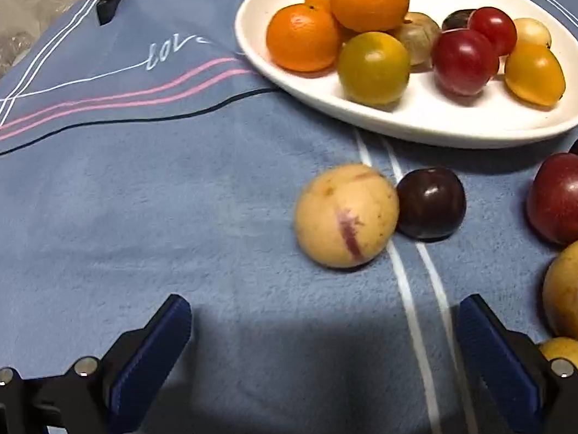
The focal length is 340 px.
In a swap of the tan round fruit located at <348, 208> and the big red fruit located at <567, 201>, is the tan round fruit located at <348, 208>'s trip across the image toward the left or right?
Right
In 'from the camera, the tan round fruit located at <348, 208> is on the ___ of the big red fruit located at <567, 201>', which option is incorrect, right or left?
Right
Of the two sideways gaps around the white plate located at <497, 119>, is the gap to the left border the smaller one?
No
